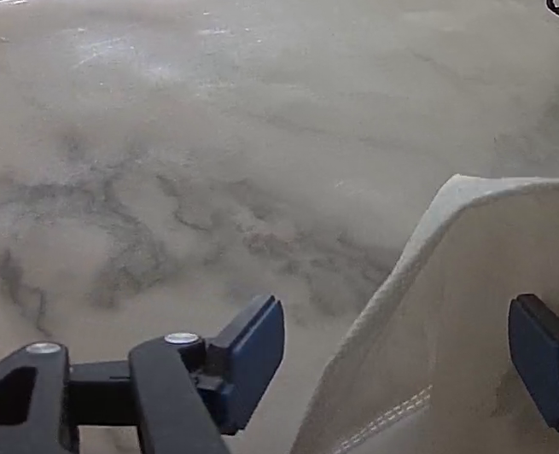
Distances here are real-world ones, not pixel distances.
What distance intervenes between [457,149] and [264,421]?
151 mm

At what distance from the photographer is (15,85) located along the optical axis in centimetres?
27.9

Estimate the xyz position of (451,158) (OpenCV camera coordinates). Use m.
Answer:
(0.074, -0.029, 0.265)

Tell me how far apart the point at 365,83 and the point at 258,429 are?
0.182m

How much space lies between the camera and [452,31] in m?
0.340

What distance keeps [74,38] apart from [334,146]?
150mm

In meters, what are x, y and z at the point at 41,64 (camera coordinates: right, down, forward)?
(-0.120, -0.076, 0.292)

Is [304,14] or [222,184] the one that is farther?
[304,14]

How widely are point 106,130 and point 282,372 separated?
133 millimetres

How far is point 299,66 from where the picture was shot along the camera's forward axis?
11.98 inches

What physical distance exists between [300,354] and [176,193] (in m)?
0.083

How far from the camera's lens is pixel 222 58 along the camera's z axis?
303mm

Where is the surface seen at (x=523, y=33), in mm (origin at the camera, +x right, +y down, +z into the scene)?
(144, -115, 347)

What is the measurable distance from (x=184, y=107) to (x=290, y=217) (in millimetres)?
78

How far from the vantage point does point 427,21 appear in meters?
0.343

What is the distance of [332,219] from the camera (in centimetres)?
23.7

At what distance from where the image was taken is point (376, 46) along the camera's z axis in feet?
1.055

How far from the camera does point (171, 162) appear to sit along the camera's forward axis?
0.831 ft

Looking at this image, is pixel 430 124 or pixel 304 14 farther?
pixel 304 14

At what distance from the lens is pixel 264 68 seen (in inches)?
11.83
